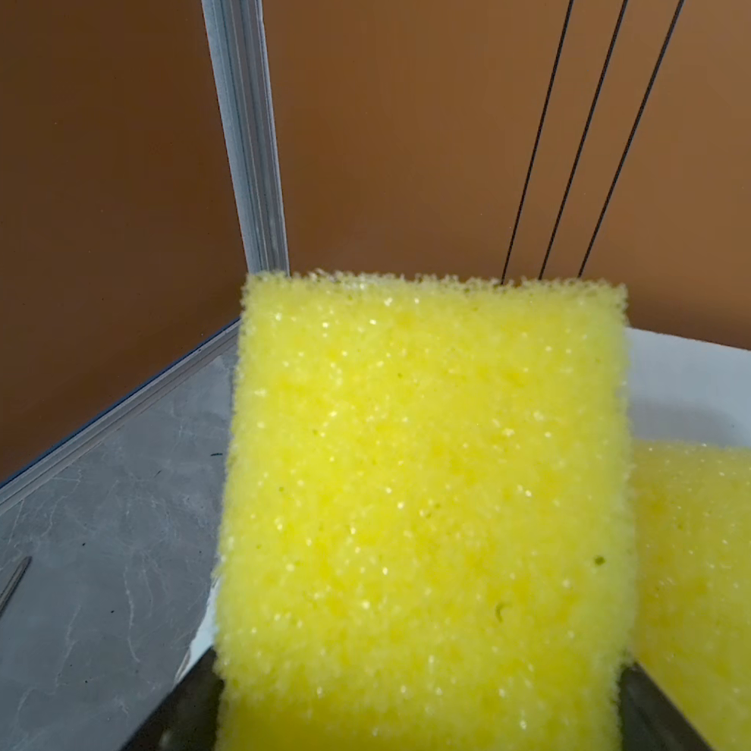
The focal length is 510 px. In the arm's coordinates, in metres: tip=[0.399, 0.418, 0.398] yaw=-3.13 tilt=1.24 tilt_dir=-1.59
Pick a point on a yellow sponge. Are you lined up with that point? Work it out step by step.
Yellow sponge: at (425, 488)
Where the gripper would land if it went straight down: (428, 673)
Gap right in the picture ≈ -0.004 m
Gap up in the picture ≈ 0.014 m
Picture right, in the arm's axes = (cos(yaw), sin(yaw)) = (cos(-3.13), sin(-3.13)) = (-1.000, -0.012)
Picture up, in the arm's axes = (-sin(yaw), cos(yaw)) = (0.012, -1.000)
Move = gap right × picture right + gap up × picture up = -0.004 × (-1.000, -0.012) + 0.014 × (0.012, -1.000) = (0.004, -0.014) m
New position = tip + move = (0.399, 0.418) + (0.004, -0.014) = (0.403, 0.404) m
Length of the move = √(0.004² + (-0.014)²) = 0.015 m
Lined up (within 0.02 m)? 0.015 < 0.02, so yes
